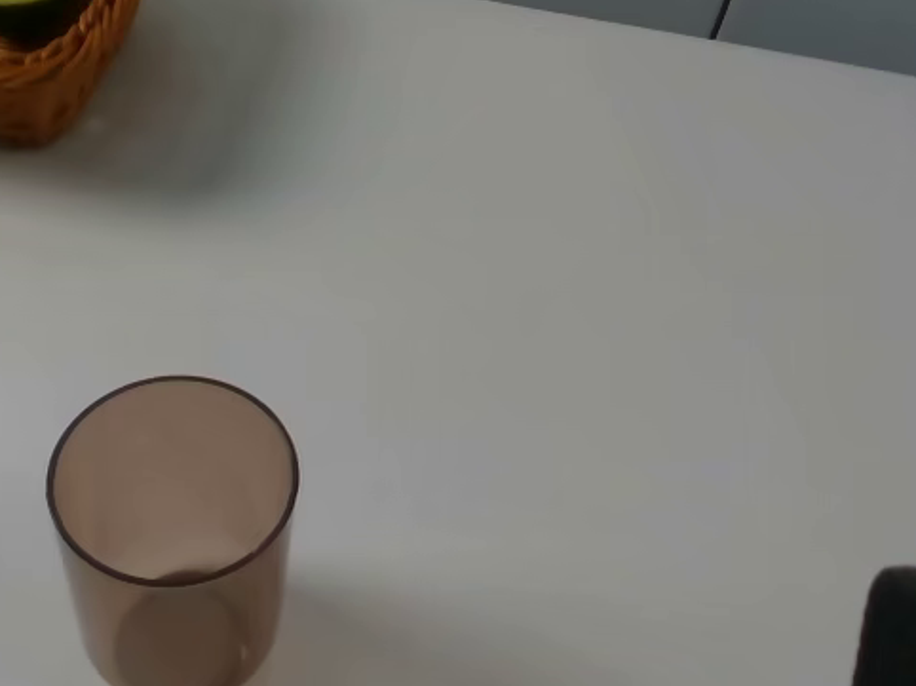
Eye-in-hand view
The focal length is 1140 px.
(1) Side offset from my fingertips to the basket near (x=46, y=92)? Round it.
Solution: 14 cm to the left.
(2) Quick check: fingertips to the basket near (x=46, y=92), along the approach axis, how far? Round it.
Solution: 39 cm.
